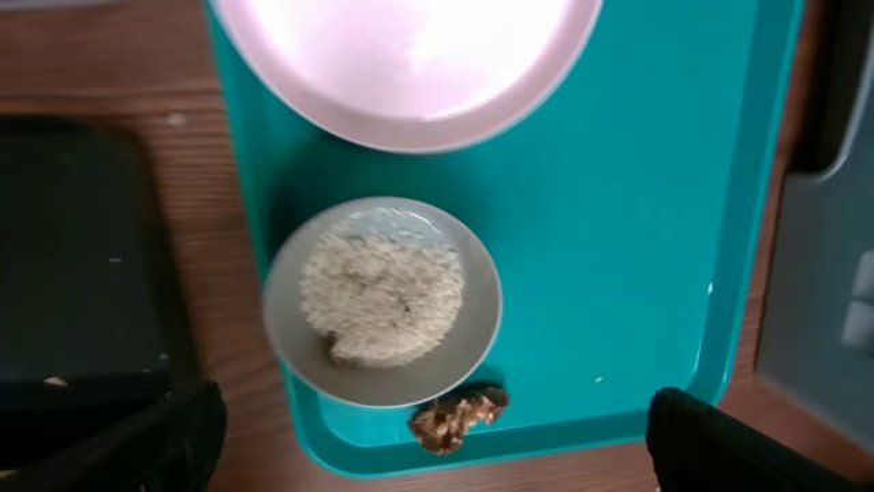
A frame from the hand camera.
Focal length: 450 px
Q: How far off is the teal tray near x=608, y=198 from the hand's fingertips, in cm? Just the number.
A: 21.8
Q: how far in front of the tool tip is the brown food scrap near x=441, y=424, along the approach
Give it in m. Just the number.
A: 0.138
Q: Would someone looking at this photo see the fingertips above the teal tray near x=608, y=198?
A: no
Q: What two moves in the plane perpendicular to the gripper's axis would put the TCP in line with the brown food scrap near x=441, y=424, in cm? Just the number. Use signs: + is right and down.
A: (0.2, 15.9)
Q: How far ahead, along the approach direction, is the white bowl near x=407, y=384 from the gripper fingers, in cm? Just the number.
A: 12.8
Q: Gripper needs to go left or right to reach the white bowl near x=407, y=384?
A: left
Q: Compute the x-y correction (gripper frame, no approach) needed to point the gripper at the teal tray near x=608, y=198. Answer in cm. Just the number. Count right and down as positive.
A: (10.6, 2.2)
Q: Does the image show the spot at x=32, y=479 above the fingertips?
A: no
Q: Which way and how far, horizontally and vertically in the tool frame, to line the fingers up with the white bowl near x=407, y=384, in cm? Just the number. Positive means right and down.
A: (-1.8, 11.5)
